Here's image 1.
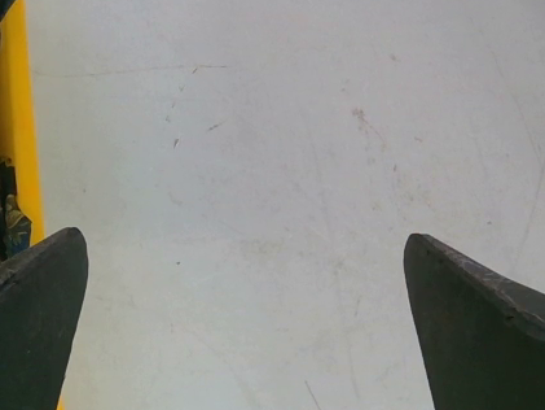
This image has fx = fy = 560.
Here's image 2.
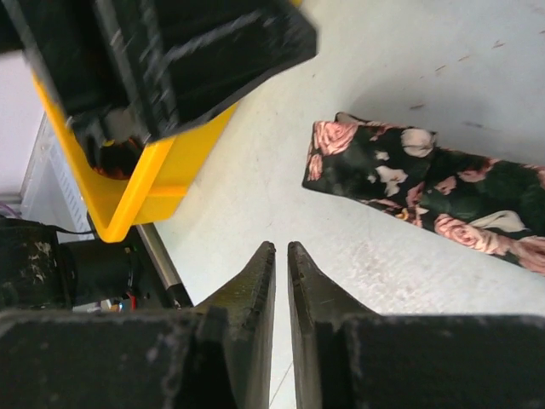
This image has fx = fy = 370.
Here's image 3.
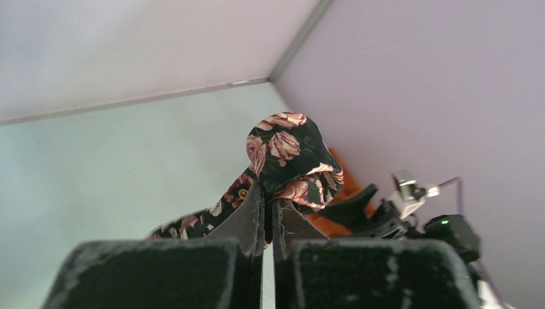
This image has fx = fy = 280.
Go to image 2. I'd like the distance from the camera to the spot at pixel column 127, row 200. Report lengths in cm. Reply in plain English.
The spot at pixel column 127, row 200 is at a depth of 27.9cm.
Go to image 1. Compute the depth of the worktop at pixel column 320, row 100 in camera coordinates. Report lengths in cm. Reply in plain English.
The camera sees the worktop at pixel column 320, row 100 at a depth of 44.4cm.
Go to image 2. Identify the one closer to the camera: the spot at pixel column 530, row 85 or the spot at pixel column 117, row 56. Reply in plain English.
Of the spot at pixel column 117, row 56 and the spot at pixel column 530, row 85, the one nearer the lens is the spot at pixel column 117, row 56.
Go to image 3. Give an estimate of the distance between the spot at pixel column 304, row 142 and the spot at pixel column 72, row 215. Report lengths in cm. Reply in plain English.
The spot at pixel column 304, row 142 and the spot at pixel column 72, row 215 sit about 60.0cm from each other.
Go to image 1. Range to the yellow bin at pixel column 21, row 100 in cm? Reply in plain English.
The camera sees the yellow bin at pixel column 21, row 100 at a depth of 30.4cm.
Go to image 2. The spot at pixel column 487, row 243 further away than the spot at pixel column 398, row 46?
no
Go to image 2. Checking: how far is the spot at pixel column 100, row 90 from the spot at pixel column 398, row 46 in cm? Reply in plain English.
distance from the spot at pixel column 100, row 90 to the spot at pixel column 398, row 46 is roughly 16.4cm
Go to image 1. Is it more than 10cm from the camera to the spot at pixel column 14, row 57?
yes
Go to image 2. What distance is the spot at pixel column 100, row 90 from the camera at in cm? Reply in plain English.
The estimated depth of the spot at pixel column 100, row 90 from the camera is 9.7cm.
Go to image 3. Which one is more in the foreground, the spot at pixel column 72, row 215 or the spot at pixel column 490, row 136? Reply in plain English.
For the spot at pixel column 72, row 215 versus the spot at pixel column 490, row 136, closer to the camera is the spot at pixel column 72, row 215.
